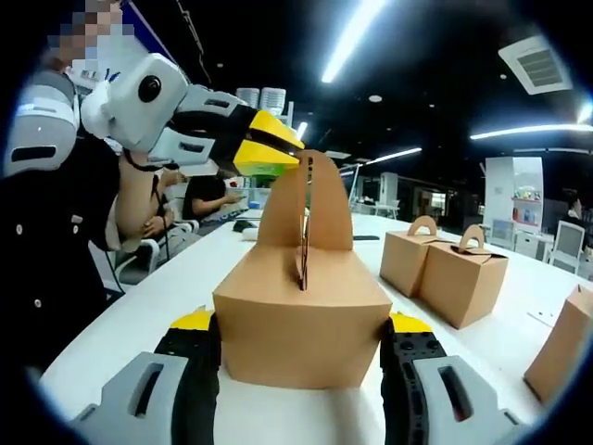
Given the spot at pixel <195, 330> and the spot at pixel <448, 260>, return the one farther from the camera.
spot at pixel <448, 260>
Next, the distance between the spot at pixel <448, 260> and the spot at pixel <324, 213>. Measure in millimetres. Leave out the unit.
173
Give me the range from the camera to the spot at pixel <324, 213>. Measure in millimetres. Leave out the unit.
159
Work out how far the spot at pixel <446, 224> is from the camera's viewpoint. Measure in millimetres. Leave out the unit.
4307
Find the distance between the spot at pixel <448, 247> and the camera. Measure in millimetres. Leave out the unit.
205
